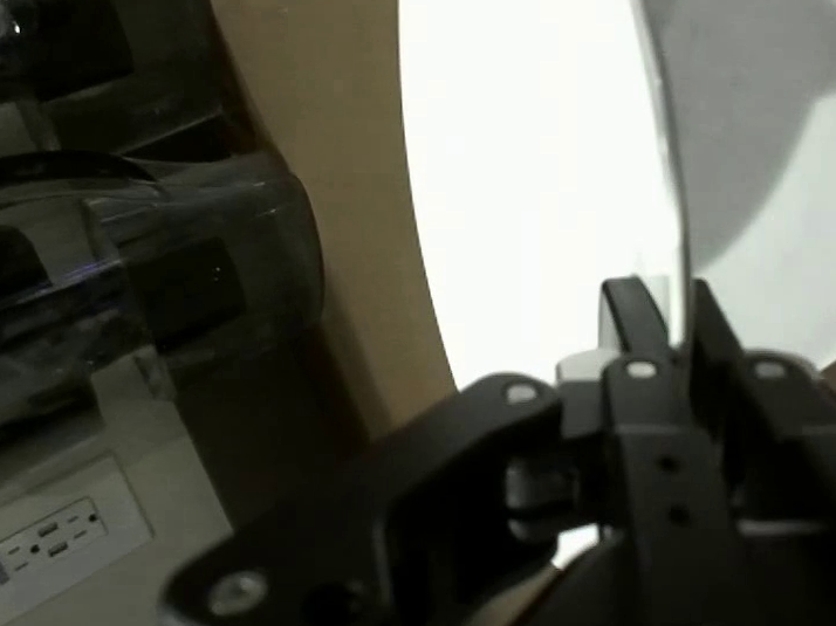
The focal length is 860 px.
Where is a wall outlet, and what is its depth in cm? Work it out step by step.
Location: (36, 545)
Endpoints: (26, 496), (73, 585)
Apparent span = √((73 − 26)² + (585 − 496)²) = 101 px
True span ≈ 7.5 cm
Depth = focal length × true span / apparent span = 860 × 7.5 / 101 = 63.9 cm
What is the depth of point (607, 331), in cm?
15.7
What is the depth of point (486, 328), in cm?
26.6
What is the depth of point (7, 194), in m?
0.479
